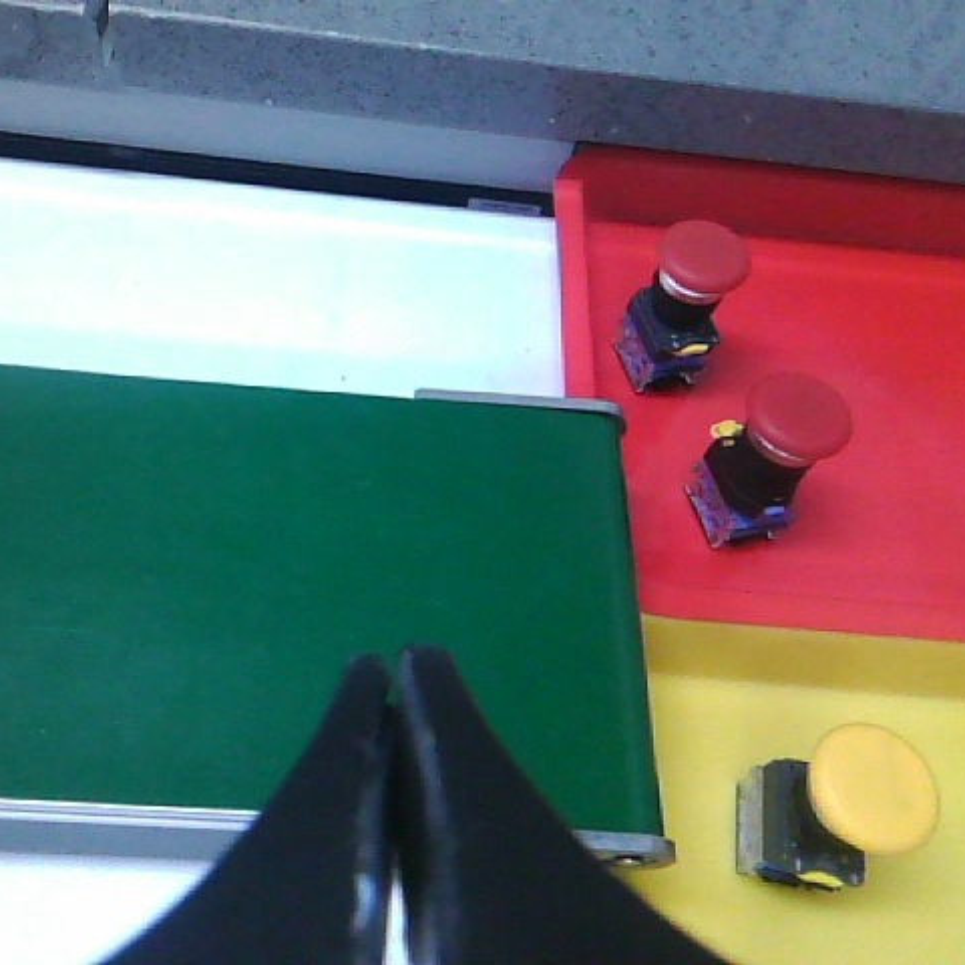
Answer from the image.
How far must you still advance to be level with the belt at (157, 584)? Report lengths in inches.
7.1
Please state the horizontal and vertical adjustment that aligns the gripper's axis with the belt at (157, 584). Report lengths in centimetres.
left: 7.8 and down: 7.5
